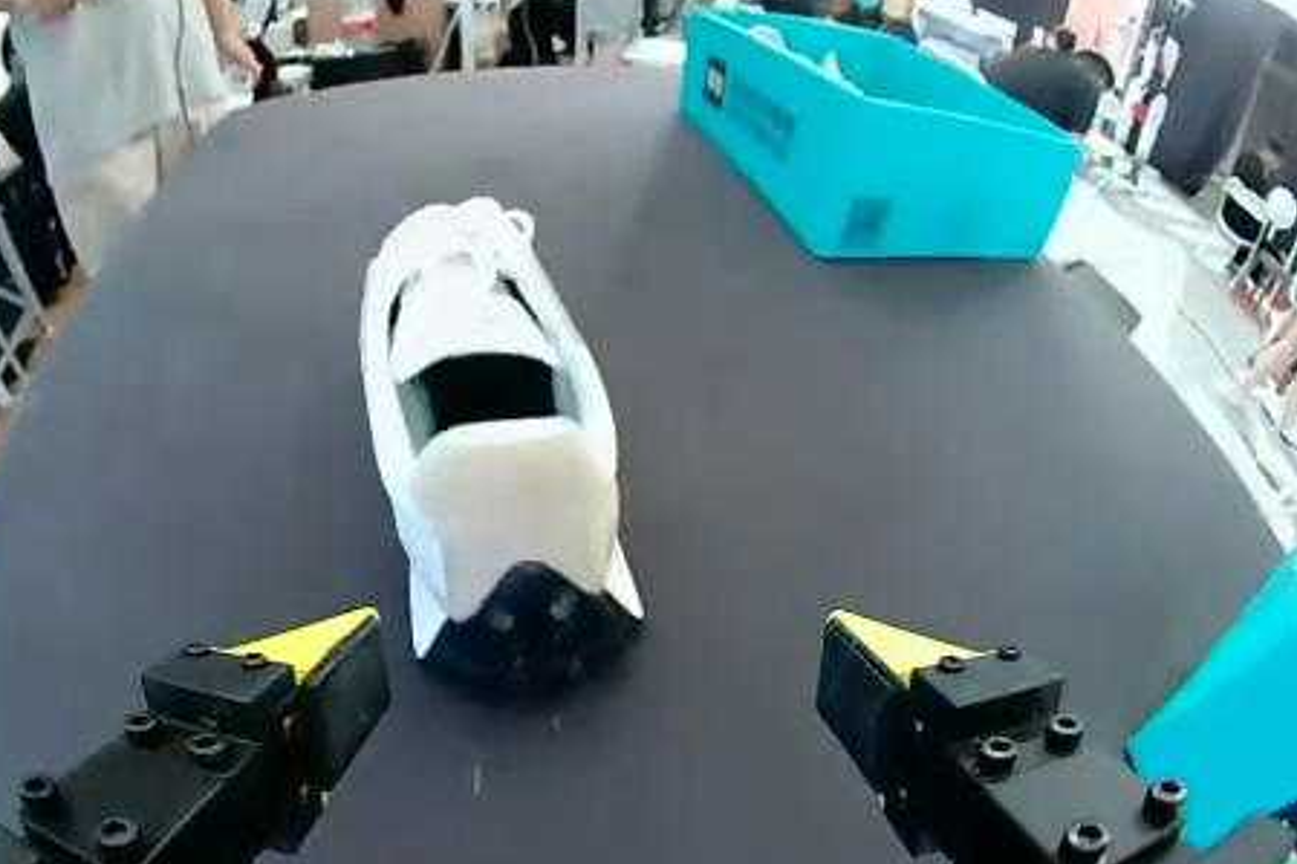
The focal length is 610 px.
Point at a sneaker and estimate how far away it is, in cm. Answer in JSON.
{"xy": [486, 432], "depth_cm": 15.9}
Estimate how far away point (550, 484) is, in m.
0.165
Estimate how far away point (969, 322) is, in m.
0.420
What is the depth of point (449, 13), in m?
2.222
